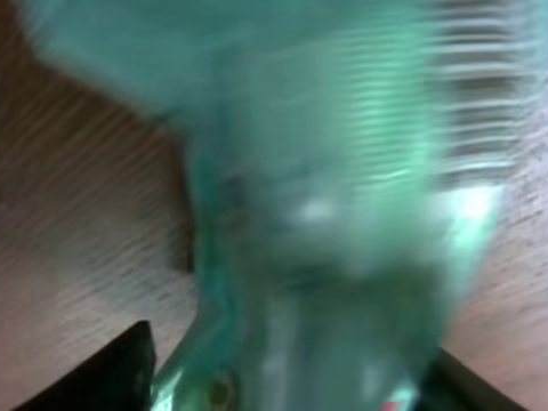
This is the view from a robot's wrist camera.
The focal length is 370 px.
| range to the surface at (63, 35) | 3 inches |
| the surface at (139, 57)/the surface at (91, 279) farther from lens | the surface at (91, 279) |
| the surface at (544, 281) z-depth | 4 inches |
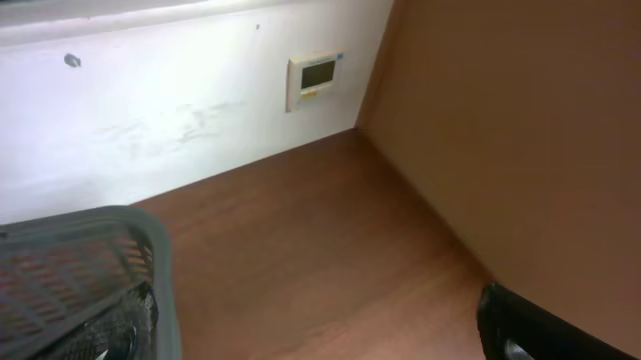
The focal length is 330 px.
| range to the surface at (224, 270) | 25 inches |
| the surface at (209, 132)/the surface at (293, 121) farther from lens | the surface at (293, 121) |
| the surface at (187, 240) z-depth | 26 inches |
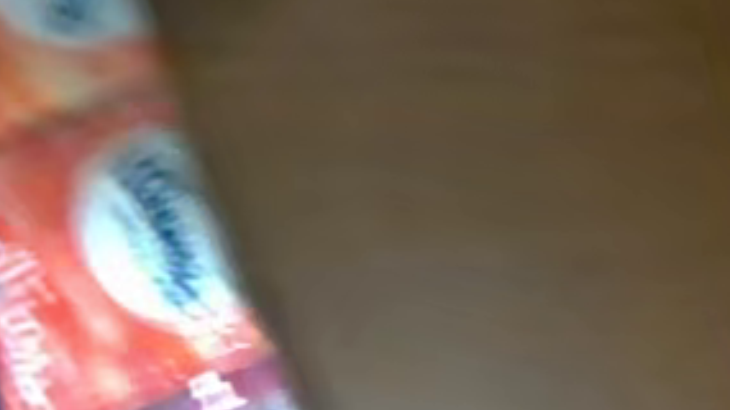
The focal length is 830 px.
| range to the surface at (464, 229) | 9 inches |
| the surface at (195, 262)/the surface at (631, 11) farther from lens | the surface at (631, 11) |
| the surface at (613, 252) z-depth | 9 inches |
